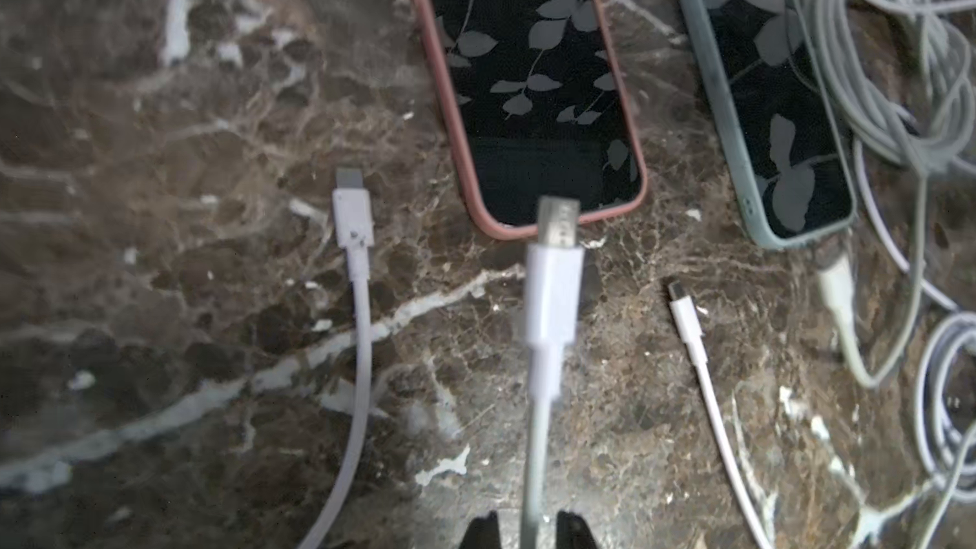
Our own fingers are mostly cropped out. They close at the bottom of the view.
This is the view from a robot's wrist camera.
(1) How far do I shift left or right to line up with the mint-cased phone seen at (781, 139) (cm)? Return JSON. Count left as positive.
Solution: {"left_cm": -12.3}
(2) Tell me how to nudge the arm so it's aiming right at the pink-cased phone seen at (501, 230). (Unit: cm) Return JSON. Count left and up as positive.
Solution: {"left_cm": 0.9, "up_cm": 3.7}
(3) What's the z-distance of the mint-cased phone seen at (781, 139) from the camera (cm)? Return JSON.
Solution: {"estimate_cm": 20.9}
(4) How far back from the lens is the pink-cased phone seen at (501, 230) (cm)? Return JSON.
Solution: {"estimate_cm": 14.9}
